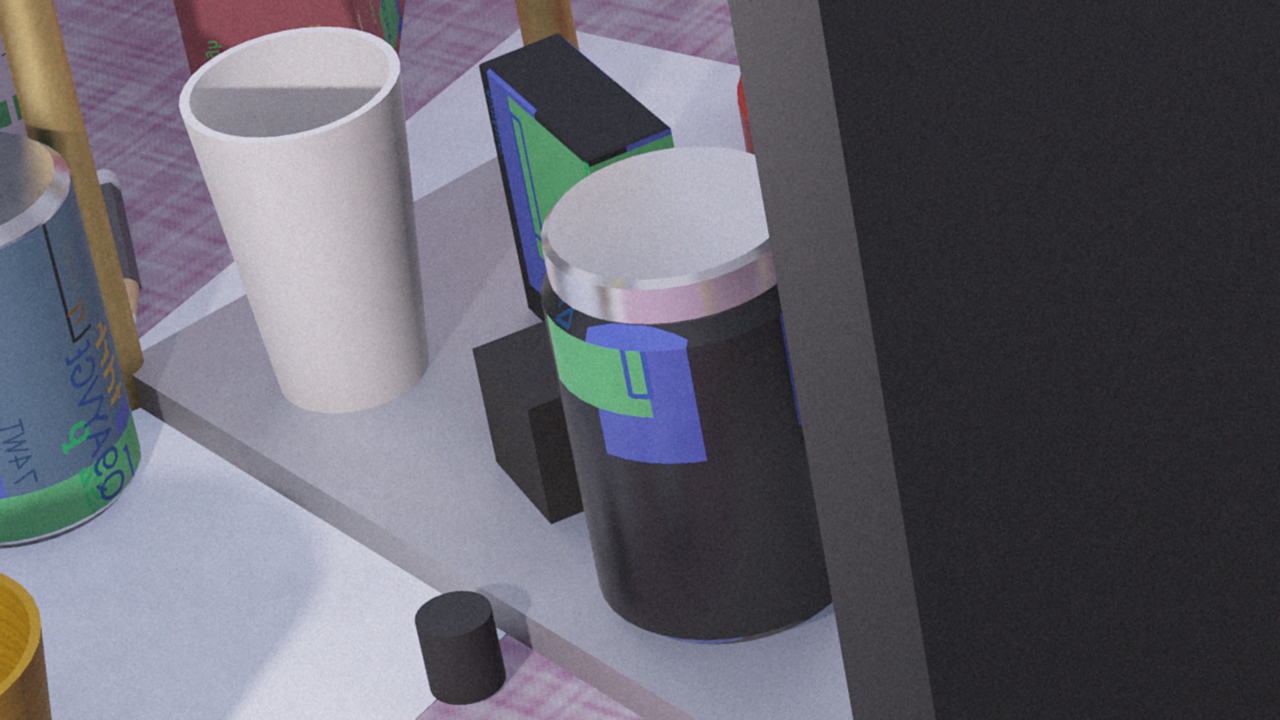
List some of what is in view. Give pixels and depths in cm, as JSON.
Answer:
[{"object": "jar", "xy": [683, 398], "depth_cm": 145.0}, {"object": "cup", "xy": [317, 208], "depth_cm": 158.9}]

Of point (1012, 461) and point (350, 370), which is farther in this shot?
point (350, 370)

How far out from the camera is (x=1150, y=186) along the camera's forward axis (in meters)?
0.99

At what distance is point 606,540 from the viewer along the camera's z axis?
4.911 feet

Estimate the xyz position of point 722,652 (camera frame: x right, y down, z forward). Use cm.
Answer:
(2.3, 8.3, 150.0)

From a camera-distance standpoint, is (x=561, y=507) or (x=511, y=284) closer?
(x=561, y=507)

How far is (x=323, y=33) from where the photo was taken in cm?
162.5

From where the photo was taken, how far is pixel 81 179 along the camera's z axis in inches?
64.43

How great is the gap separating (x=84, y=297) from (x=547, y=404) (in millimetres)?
155

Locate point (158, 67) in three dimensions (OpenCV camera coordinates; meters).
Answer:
(-0.170, -0.103, 1.871)

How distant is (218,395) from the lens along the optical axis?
5.437ft

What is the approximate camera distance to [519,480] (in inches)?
62.31

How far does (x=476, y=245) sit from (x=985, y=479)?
2.472 ft

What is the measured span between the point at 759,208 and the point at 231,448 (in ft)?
0.83

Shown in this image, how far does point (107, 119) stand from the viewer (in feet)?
6.05

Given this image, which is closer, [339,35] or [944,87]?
[944,87]

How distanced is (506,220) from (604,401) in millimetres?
265

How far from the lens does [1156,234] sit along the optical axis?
3.259ft
